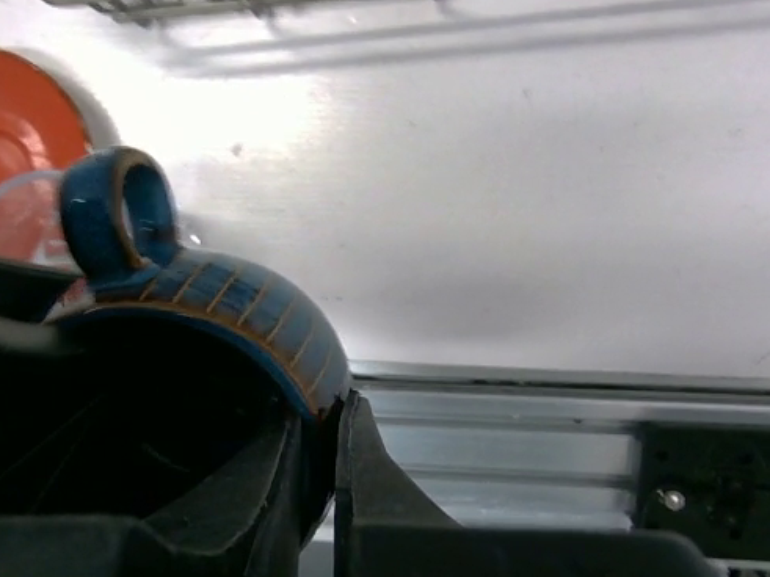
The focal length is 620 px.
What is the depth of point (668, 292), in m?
0.306
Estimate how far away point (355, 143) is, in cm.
31.2
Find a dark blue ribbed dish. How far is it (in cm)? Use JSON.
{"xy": [137, 268], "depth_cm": 12.8}
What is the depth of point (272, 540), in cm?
7.3
